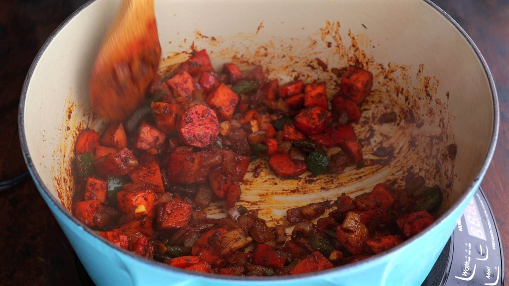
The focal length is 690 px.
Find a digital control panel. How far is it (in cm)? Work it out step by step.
Position in the image: (475, 247)
Endpoints: (473, 284), (479, 189)
Size in pixels = √((479 - 473)² + (284 - 189)²) = 95 px
True size ≈ 6.8 cm
Distance from the camera = focal length × true size / size in pixels = 690 × 6.8 / 95 = 49.4 cm
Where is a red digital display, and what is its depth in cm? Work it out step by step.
Position in the image: (474, 220)
Endpoints: (468, 201), (479, 238)
Size in pixels = √((479 - 468)² + (238 - 201)²) = 39 px
True size ≈ 2.8 cm
Distance from the camera = focal length × true size / size in pixels = 690 × 2.8 / 39 = 49.5 cm
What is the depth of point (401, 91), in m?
0.578
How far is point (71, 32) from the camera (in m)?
0.495
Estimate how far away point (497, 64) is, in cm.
61.2
